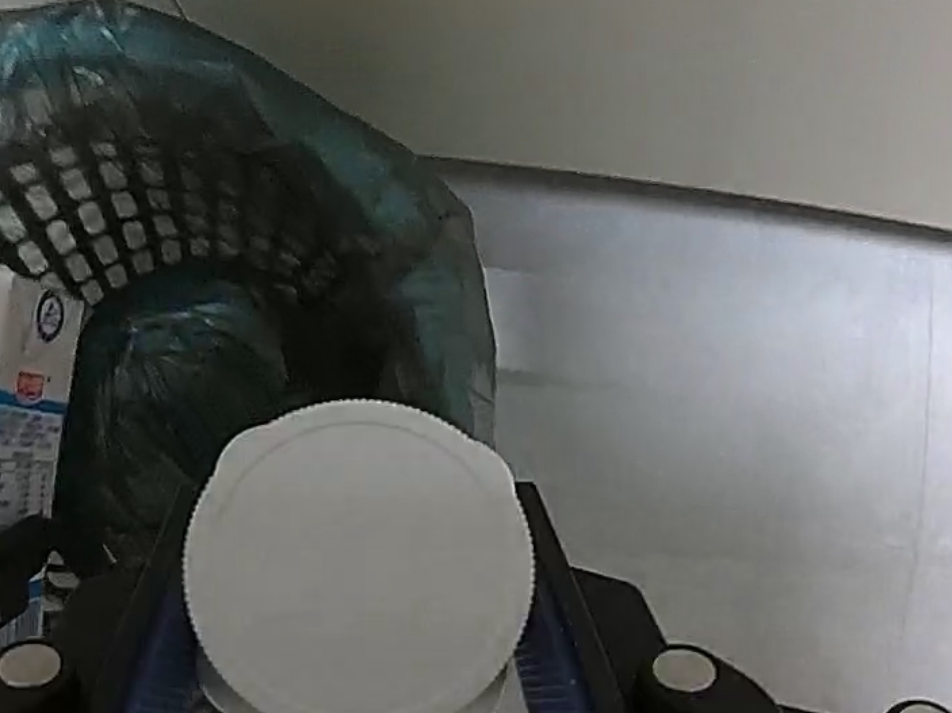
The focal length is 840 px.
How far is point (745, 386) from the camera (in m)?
0.453
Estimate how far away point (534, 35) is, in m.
0.260
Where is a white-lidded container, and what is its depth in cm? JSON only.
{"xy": [355, 544], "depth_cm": 8.5}
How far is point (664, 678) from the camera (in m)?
0.071
